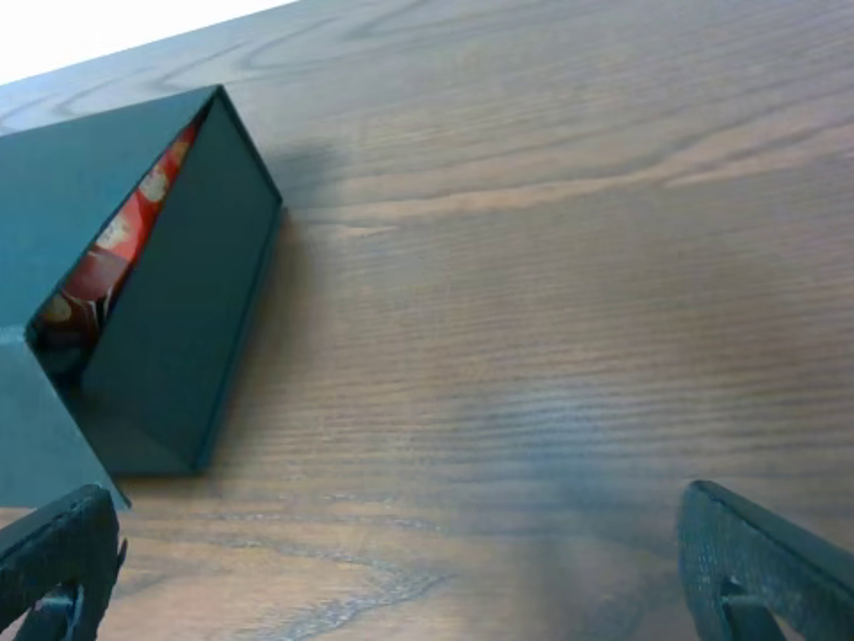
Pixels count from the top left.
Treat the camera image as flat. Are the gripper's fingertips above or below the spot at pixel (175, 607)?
Above.
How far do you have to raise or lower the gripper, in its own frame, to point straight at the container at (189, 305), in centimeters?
3.3 centimeters down.
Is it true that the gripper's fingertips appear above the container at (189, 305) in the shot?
No.
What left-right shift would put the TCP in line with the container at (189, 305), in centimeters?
9.1 centimeters left.
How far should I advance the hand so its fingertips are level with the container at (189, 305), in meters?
Approx. 0.169 meters.
